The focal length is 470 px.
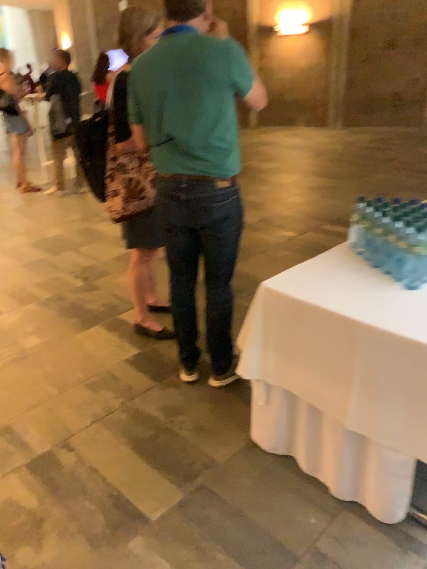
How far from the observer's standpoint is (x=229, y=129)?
1.82 metres

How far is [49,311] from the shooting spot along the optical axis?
3.10m

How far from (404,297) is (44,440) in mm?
1565

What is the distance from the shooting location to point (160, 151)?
2057 mm

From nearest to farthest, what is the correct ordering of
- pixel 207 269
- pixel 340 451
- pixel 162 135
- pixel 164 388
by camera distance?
pixel 340 451, pixel 162 135, pixel 207 269, pixel 164 388

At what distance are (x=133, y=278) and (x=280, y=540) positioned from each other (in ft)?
7.33

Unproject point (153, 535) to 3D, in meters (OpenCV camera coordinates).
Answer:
(-0.20, 0.87, 1.59)

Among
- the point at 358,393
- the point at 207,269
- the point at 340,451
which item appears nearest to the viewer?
the point at 358,393

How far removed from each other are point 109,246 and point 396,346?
320 centimetres

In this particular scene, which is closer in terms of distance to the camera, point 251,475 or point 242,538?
point 242,538

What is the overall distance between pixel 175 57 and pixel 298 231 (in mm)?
2661

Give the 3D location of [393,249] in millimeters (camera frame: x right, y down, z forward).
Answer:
(669, -108, 1749)

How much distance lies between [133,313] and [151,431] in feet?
3.60

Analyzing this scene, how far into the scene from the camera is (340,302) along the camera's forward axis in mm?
1524

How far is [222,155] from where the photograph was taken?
185cm

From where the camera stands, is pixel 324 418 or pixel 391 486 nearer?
pixel 391 486

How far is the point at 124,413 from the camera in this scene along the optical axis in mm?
2168

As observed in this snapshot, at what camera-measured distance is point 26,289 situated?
3.43 metres

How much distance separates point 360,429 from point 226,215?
0.95m

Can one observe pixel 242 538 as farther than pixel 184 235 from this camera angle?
No

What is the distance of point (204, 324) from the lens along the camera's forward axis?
7.41ft

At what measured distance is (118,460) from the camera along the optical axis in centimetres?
191

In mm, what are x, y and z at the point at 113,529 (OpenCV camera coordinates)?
(-340, 860, 1623)
